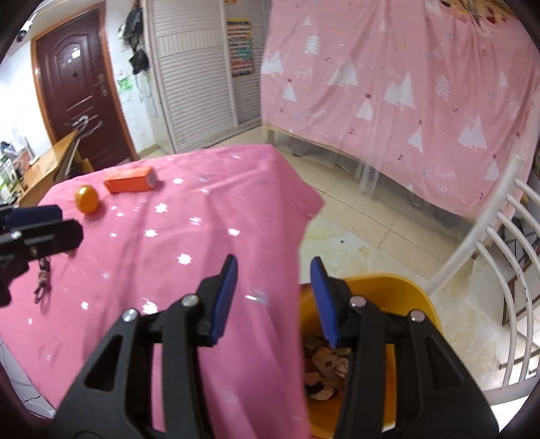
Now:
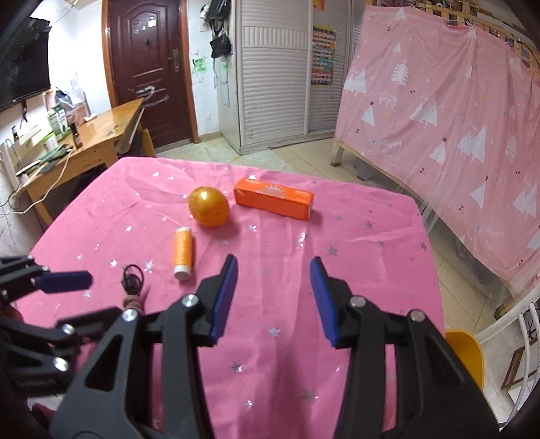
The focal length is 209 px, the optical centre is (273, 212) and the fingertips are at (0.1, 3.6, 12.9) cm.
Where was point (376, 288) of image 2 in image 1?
[193, 230]
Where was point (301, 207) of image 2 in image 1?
[142, 179]
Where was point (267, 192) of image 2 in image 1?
[121, 177]
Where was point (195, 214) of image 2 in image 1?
[78, 207]
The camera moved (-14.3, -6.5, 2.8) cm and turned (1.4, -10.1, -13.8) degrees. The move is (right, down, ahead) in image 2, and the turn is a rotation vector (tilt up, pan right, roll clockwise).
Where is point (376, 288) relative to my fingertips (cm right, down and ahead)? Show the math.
Same point in image 1: (193, 230)
Lens distortion: too large to triangulate
Estimated depth ≈ 16.9 cm
Right of the camera ≈ 9.7 cm
Down from the camera ≈ 7.1 cm
Offset = (right, down, depth) − fingertips = (9.7, 7.1, 16.9) − (0.1, 3.6, 12.9) = (9.6, 3.5, 4.0) cm
Between the fingers? no
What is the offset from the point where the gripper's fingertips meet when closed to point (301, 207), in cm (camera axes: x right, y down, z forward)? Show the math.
Same point in image 1: (142, 179)
Lens distortion: too large to triangulate
Estimated depth ≈ 22.6 cm
Right of the camera = (x − centre x) × depth / focal length = (301 − 273) × 22.6 / 209 = 3.0 cm
Down from the camera = (y − centre y) × depth / focal length = (207 − 212) × 22.6 / 209 = -0.5 cm
Offset = (right, down, depth) − fingertips = (3.0, -0.5, 22.6) − (0.1, 3.6, 12.9) = (2.9, -4.1, 9.7) cm
Between the fingers? no
